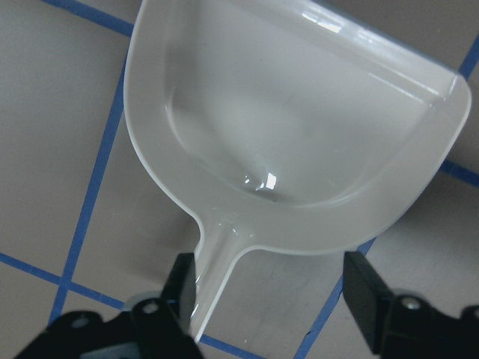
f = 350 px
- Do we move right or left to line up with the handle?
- Should be left.
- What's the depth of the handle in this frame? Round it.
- It's 25 centimeters away.
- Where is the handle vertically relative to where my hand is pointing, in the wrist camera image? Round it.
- Should be 5 centimeters down.
